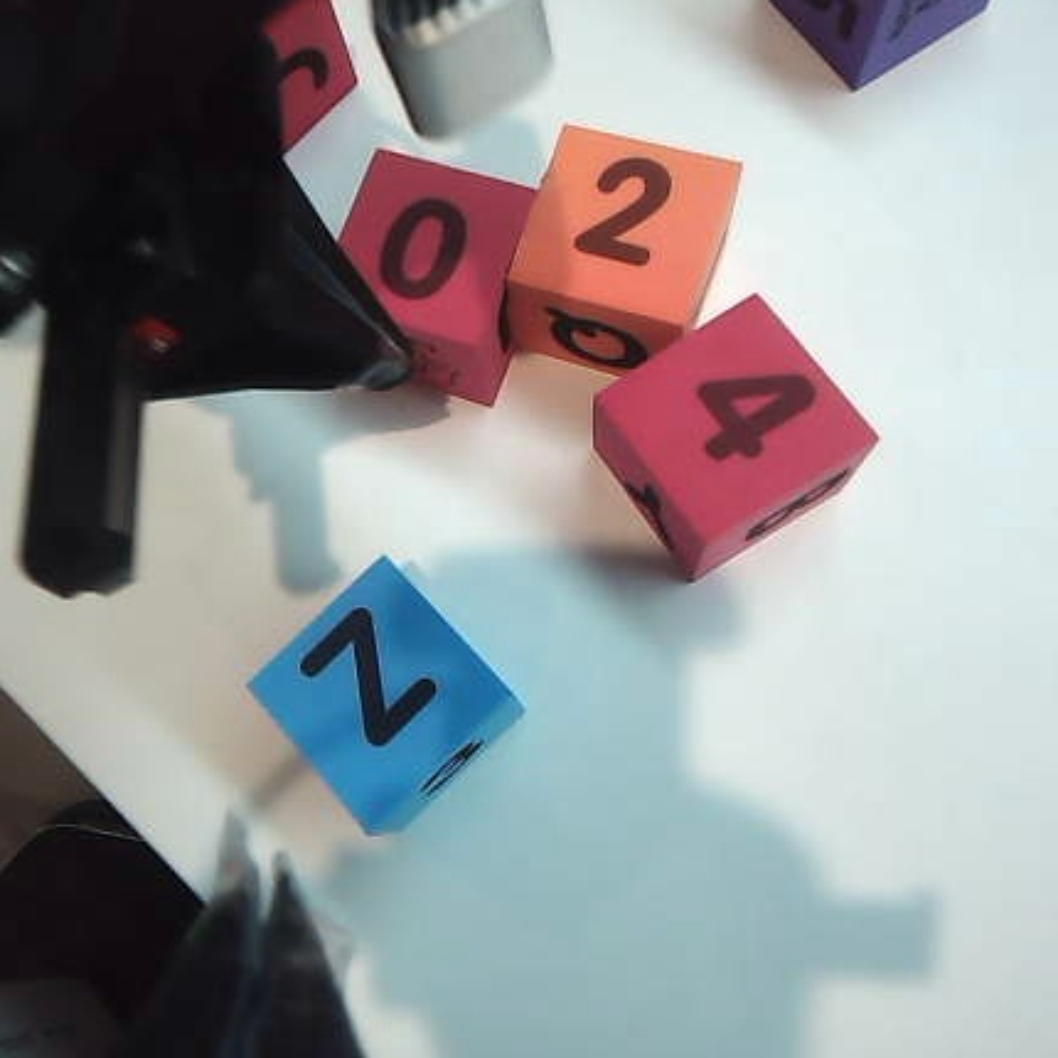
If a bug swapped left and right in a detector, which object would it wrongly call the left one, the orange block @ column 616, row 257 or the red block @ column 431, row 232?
the orange block
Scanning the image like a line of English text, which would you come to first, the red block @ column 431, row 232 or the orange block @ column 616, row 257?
the red block
